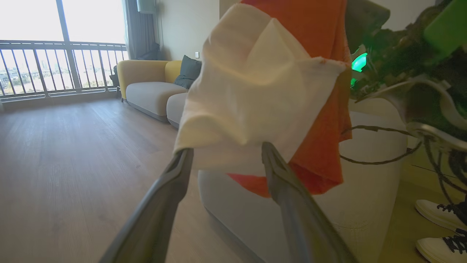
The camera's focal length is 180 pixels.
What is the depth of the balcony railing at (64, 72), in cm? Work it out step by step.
True size ≈ 74.1 cm
Edges: (64, 41), (64, 92)
Apparent size = 92 - 41 = 51 px
Distance from the camera = focal length · true size / apparent size = 180 · 74.1 / 51 = 261.5 cm
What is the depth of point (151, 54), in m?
2.995
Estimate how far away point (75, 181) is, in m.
0.960
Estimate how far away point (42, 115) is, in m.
2.011
